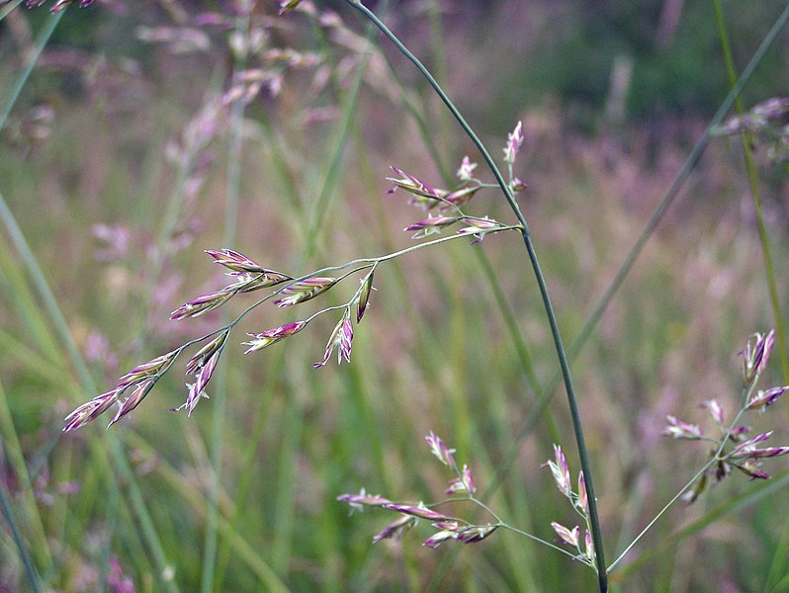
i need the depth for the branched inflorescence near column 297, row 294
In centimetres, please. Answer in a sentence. The image puts the branched inflorescence near column 297, row 294 at a depth of 14.3 centimeters.
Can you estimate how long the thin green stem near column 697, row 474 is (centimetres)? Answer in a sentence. Tip to tip, the thin green stem near column 697, row 474 measures about 3.4 centimeters.
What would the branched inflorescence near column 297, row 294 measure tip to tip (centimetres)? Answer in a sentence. The object referred to as the branched inflorescence near column 297, row 294 is roughly 6.9 centimeters long.
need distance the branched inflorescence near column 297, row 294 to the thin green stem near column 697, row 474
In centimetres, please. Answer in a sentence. Measured in 3D, the distance from the branched inflorescence near column 297, row 294 to the thin green stem near column 697, row 474 is 5.9 centimeters.
